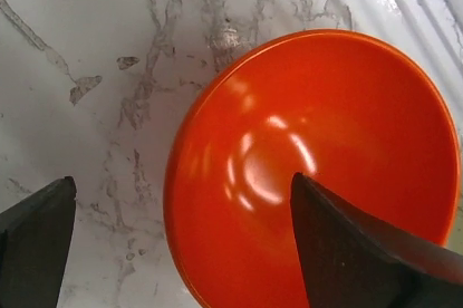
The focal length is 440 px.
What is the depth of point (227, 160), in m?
0.166
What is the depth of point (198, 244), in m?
0.153
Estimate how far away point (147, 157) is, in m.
0.192
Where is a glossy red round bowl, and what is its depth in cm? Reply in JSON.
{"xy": [330, 105], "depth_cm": 17.1}
